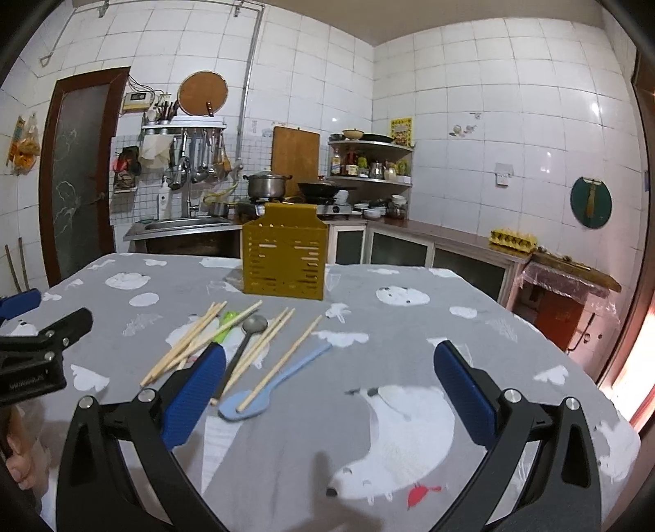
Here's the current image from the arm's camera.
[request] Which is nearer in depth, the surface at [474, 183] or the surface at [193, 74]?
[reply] the surface at [193, 74]
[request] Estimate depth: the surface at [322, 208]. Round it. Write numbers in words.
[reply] one hundred fifty-nine centimetres
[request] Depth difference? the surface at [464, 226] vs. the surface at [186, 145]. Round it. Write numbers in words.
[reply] forty centimetres
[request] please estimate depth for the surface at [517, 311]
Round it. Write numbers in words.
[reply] one hundred thirty-three centimetres
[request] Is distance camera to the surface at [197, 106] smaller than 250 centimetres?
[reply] yes
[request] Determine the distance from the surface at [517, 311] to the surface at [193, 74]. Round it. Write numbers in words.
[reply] two hundred seventy-six centimetres
